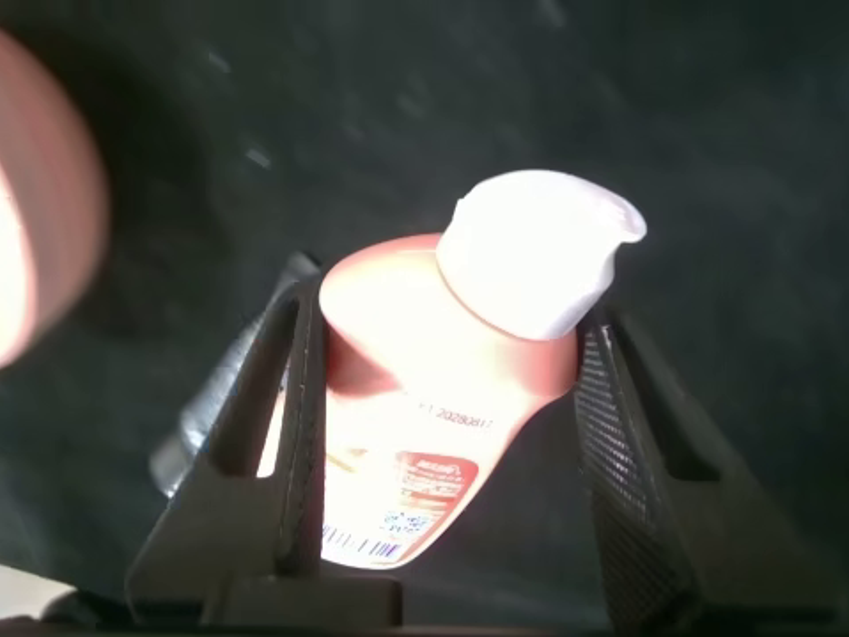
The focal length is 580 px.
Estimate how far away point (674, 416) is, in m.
0.097
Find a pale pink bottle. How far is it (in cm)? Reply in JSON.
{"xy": [452, 307], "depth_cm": 10.9}
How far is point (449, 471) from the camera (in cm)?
13.0
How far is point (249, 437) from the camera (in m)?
0.099
